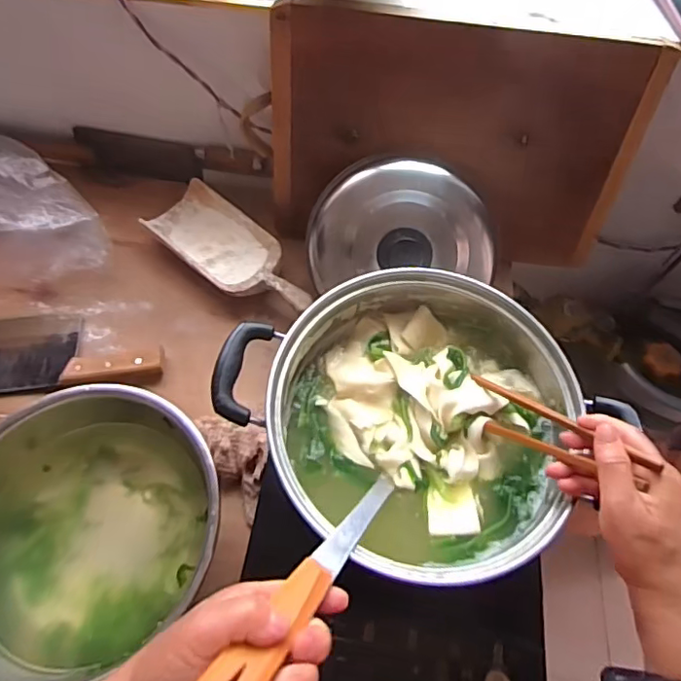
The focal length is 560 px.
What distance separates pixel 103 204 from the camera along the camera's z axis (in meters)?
0.805

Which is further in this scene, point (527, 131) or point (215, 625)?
point (527, 131)

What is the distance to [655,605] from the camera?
0.357 meters

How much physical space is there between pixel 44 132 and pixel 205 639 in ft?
2.808

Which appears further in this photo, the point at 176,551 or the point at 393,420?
the point at 176,551

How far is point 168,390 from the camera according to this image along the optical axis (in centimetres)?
68.9

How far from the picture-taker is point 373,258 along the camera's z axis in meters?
0.631

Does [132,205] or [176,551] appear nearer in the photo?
[176,551]

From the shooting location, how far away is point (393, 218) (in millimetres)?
614

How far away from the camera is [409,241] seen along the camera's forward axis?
603mm

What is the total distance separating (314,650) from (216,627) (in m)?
0.058

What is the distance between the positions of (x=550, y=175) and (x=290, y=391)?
1.362 feet

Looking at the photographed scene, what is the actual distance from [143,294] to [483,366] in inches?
17.98

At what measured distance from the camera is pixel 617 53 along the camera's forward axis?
552 mm

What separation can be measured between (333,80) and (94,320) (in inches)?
16.85

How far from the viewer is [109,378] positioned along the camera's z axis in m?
0.666

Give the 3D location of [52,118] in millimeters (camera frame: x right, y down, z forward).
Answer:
(-471, -366, 874)

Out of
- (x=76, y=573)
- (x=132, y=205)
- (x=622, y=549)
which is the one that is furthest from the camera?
(x=132, y=205)

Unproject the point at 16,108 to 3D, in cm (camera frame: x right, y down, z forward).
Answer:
(-50.7, -36.5, 83.5)

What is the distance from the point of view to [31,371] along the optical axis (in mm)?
692

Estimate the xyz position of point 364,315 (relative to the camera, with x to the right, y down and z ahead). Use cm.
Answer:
(2.4, -2.8, 54.8)

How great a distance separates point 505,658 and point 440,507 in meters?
0.165

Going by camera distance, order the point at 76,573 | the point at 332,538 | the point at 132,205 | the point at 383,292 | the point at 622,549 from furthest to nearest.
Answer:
the point at 132,205, the point at 76,573, the point at 383,292, the point at 332,538, the point at 622,549
